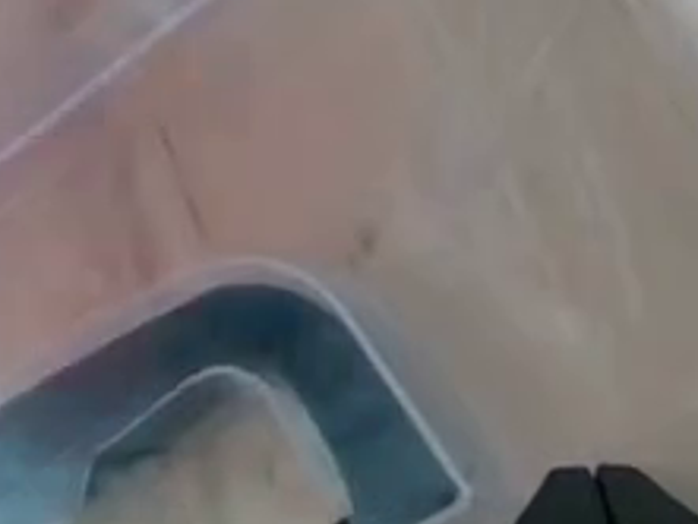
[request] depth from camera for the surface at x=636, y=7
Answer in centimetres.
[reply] The surface at x=636, y=7 appears at a camera distance of 12.6 centimetres.
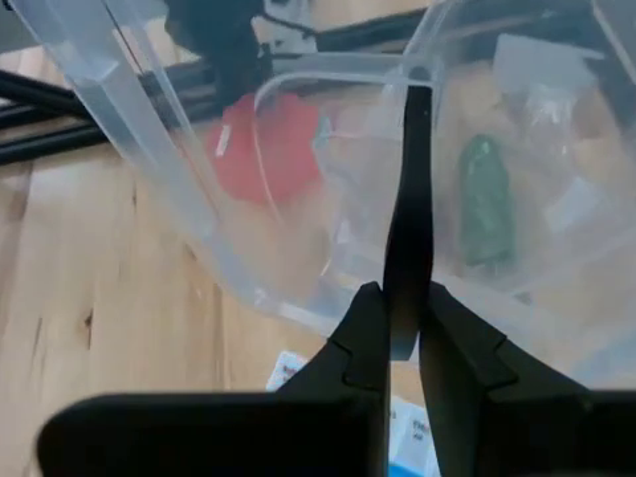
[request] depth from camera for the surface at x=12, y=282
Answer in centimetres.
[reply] The surface at x=12, y=282 appears at a camera distance of 46.9 centimetres.
